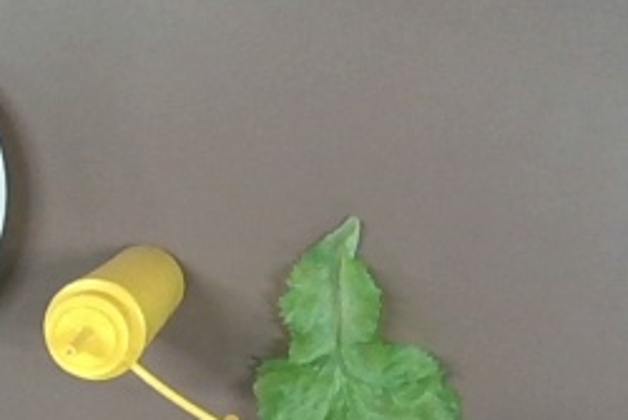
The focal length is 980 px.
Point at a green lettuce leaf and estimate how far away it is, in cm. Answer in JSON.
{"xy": [360, 411], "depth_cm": 57.9}
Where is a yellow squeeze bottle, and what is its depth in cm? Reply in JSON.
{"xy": [101, 318], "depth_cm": 43.4}
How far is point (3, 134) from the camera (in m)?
0.573
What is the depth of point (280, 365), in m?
0.579
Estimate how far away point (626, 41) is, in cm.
55.1
